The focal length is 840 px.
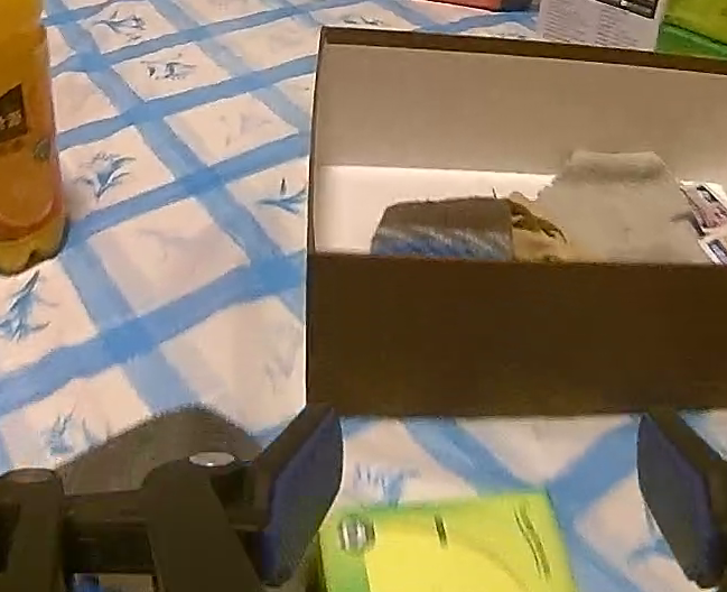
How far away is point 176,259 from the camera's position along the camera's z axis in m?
0.55

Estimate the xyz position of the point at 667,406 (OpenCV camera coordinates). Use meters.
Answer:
(0.178, 0.068, 0.470)

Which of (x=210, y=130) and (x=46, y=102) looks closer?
(x=46, y=102)

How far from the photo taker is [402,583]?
0.30m

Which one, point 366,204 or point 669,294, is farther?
point 366,204

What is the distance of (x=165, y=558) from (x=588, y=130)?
59.1cm

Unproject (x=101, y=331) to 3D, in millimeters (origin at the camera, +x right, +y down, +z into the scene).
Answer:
(-163, 24, 500)

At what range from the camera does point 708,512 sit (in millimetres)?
96

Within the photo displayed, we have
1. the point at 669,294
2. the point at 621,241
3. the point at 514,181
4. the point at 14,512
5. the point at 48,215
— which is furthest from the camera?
the point at 514,181

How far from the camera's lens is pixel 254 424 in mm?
458

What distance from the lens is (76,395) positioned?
18.15 inches

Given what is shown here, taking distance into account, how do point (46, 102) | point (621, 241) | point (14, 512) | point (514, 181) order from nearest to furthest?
1. point (14, 512)
2. point (46, 102)
3. point (621, 241)
4. point (514, 181)

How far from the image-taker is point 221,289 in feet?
1.74

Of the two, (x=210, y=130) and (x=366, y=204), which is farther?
(x=210, y=130)

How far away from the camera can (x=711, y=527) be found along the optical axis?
0.09m

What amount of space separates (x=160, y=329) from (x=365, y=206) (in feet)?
0.61

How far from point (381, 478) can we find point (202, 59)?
1.565ft

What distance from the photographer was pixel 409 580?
303 millimetres

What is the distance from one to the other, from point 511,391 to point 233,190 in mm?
272

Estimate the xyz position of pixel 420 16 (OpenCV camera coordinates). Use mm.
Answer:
(57, -298, 860)

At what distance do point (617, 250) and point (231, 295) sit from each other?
0.886 feet

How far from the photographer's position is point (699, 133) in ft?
2.03

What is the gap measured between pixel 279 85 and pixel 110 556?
67.4 cm
